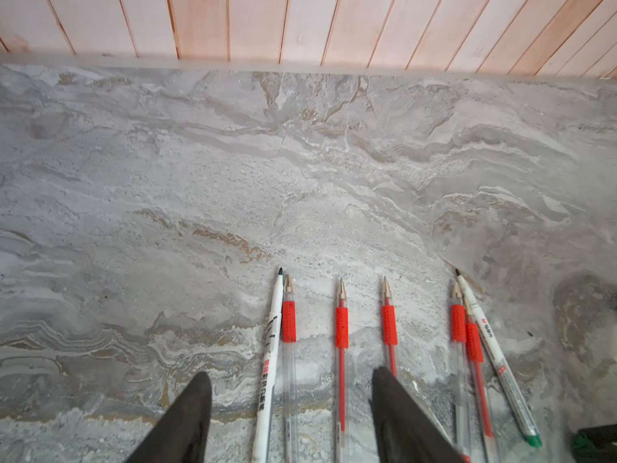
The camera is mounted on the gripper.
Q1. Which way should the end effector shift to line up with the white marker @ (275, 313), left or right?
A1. Left.

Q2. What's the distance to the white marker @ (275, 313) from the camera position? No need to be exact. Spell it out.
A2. Two hundred seventeen millimetres.

